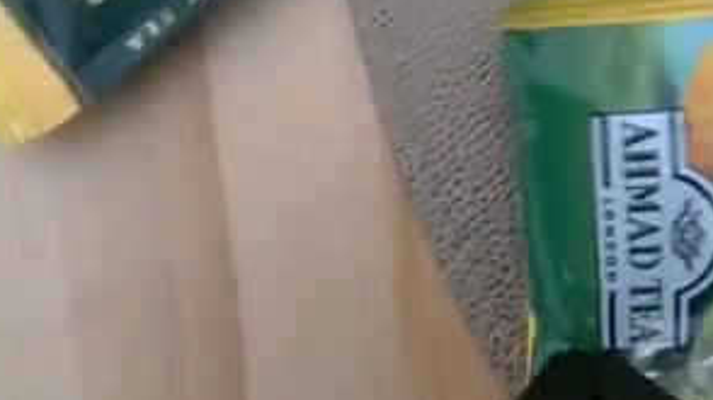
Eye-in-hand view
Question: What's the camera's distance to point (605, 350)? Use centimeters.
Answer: 9.7

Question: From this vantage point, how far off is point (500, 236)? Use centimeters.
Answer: 10.9

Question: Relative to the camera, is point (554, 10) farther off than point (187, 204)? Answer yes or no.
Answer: no

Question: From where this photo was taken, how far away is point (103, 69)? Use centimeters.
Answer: 11.6

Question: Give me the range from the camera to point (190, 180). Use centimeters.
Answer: 11.8

